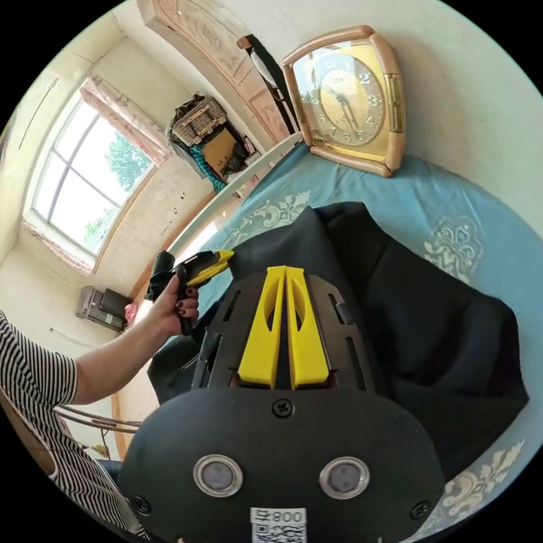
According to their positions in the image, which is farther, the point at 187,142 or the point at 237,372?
the point at 187,142

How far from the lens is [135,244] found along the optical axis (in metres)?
2.691

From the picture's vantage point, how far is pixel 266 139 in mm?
1486

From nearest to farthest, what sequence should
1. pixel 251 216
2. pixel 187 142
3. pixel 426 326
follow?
1. pixel 426 326
2. pixel 251 216
3. pixel 187 142

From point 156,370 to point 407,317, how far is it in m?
0.704

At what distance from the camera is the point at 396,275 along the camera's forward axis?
214 mm

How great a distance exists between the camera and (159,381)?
459mm

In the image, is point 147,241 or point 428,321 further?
point 147,241

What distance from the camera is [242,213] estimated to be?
66.0 cm

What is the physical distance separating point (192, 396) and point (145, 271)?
4.010 metres

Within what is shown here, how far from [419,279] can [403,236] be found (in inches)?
5.21

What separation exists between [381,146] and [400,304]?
1.304 ft

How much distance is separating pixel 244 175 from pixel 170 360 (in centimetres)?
69.7

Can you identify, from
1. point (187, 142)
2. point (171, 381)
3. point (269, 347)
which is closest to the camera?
point (269, 347)

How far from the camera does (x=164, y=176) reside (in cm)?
220.5

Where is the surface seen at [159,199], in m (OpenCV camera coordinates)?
(-1.841, -1.166, 2.420)

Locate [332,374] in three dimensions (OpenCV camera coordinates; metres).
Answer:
(0.023, 0.040, 0.059)

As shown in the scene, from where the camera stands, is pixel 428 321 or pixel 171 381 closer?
pixel 428 321

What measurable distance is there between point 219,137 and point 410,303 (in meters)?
2.292

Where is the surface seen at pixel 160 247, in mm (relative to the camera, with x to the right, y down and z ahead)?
(-2085, -446, 2922)

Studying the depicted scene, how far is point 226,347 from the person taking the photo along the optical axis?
69 mm

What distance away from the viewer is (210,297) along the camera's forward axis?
537 mm

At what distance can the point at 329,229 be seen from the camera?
0.298 meters
